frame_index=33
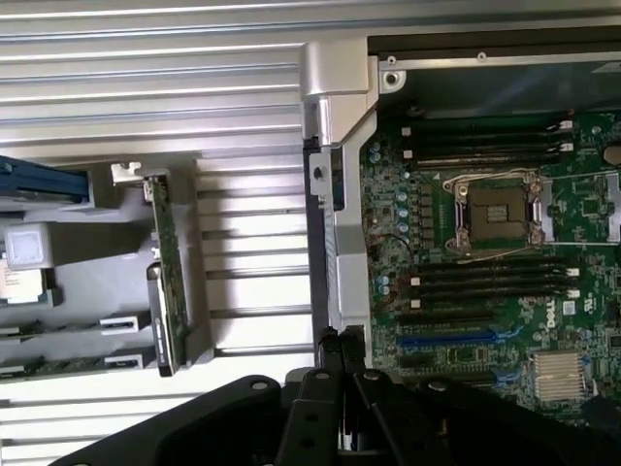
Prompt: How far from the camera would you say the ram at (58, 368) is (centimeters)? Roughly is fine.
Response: 36cm

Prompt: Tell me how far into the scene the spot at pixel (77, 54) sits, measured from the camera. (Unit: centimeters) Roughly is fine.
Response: 37cm

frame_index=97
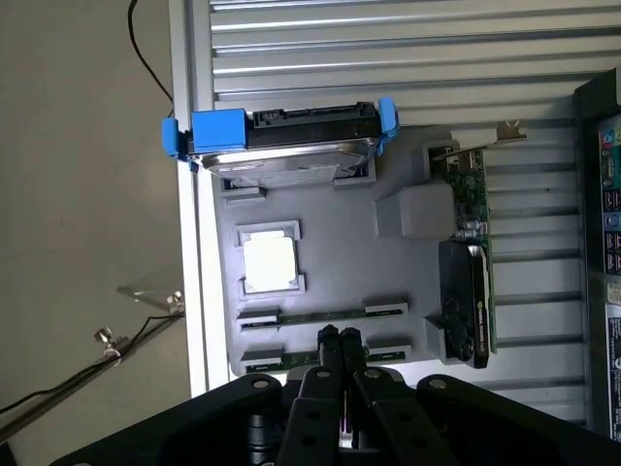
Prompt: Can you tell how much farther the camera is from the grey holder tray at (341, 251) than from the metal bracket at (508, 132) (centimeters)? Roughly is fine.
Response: 12cm

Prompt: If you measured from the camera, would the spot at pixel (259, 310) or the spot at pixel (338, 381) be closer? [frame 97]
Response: the spot at pixel (338, 381)

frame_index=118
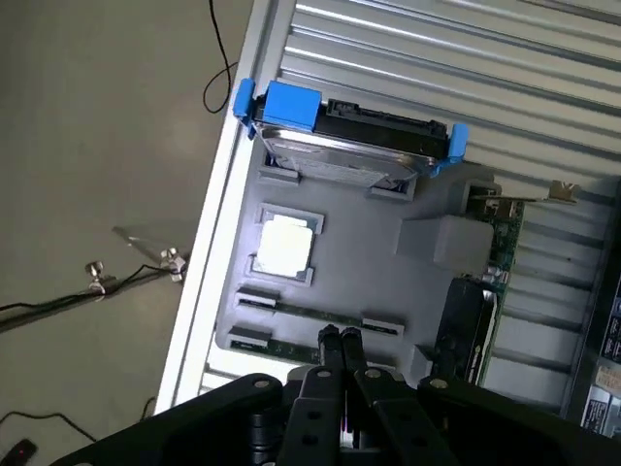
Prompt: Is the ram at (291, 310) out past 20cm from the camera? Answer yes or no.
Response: yes

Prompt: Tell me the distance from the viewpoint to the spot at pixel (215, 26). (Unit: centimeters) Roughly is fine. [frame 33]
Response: 37cm

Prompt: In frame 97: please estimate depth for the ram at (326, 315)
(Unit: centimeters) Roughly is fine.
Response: 34cm

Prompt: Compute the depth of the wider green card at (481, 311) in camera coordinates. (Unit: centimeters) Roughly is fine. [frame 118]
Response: 27cm

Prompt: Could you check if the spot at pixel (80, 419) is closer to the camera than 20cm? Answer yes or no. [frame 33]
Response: no

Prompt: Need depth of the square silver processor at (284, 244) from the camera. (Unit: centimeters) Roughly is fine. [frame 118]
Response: 32cm

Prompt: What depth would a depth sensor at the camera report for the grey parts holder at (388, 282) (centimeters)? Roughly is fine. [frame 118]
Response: 34cm

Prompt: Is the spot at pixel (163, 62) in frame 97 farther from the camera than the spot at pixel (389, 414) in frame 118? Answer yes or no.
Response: yes

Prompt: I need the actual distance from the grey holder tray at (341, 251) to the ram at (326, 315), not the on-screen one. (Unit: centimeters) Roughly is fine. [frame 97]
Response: 6cm

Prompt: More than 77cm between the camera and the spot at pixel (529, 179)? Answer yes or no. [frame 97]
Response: no

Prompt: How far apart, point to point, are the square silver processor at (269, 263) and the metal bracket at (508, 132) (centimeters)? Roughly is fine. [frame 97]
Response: 20cm

